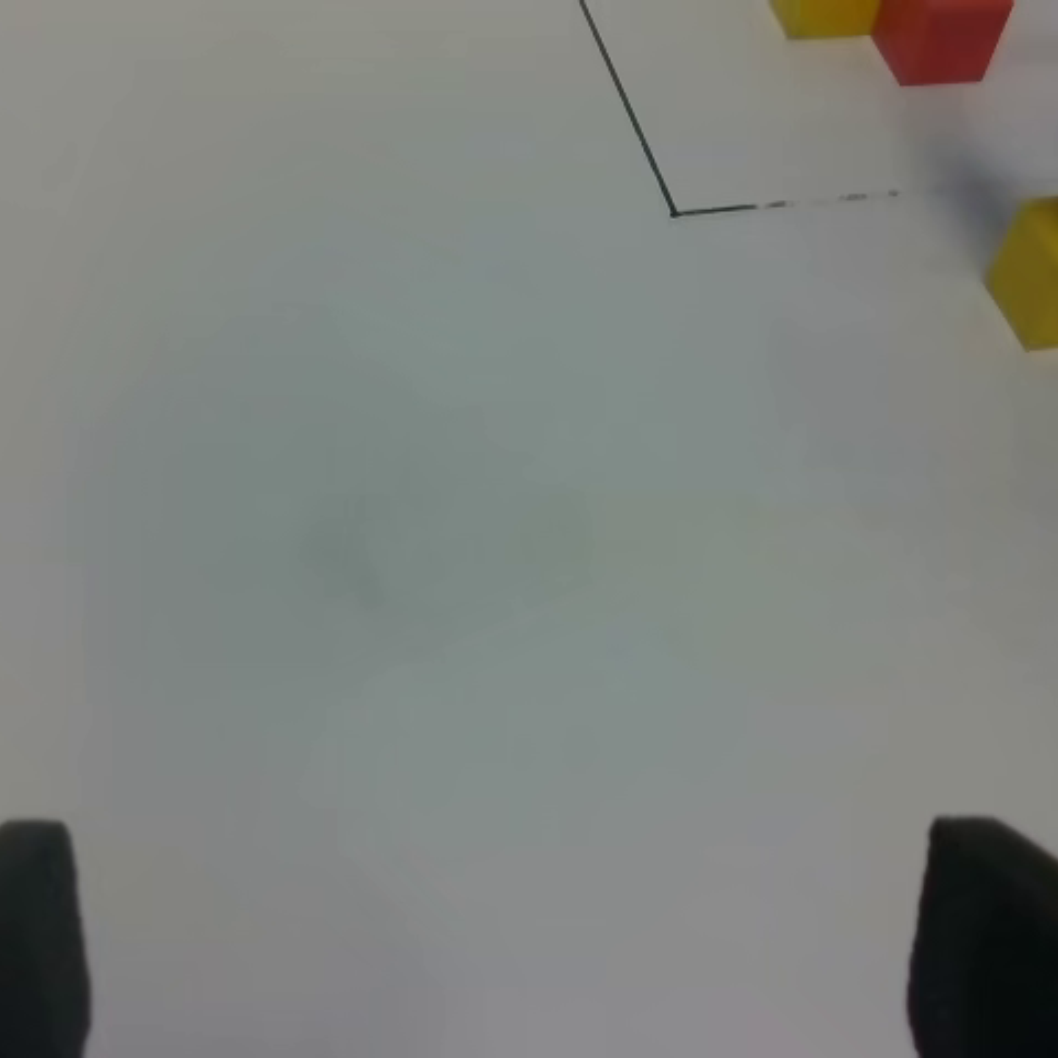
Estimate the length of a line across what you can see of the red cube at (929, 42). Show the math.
True span ≈ 5.2 cm
Edges: (876, 42), (997, 42)
Apparent span = 997 − 876 = 121 px
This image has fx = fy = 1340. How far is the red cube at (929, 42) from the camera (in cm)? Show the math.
Distance from the camera = focal length × true span / apparent span = 1340 × 5.2 / 121 = 57.6 cm
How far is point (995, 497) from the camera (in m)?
0.46
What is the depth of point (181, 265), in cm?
51.7
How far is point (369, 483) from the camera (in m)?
0.46
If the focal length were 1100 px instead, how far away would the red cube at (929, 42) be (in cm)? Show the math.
Distance from the camera = focal length × true span / apparent span = 1100 × 5.2 / 121 = 47.3 cm
